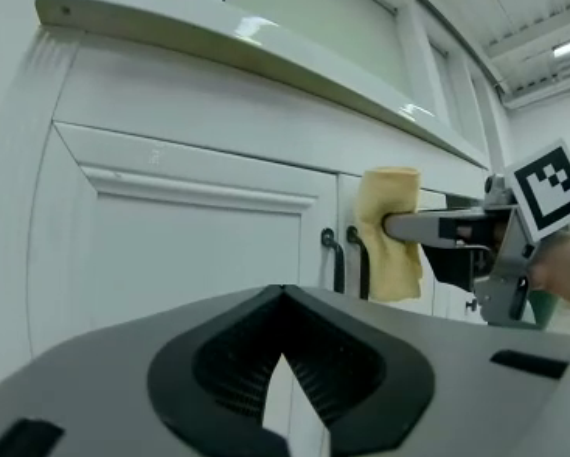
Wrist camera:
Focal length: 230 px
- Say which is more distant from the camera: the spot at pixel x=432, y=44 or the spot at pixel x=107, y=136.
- the spot at pixel x=432, y=44
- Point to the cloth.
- x=396, y=271
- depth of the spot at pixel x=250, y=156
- 8.4in
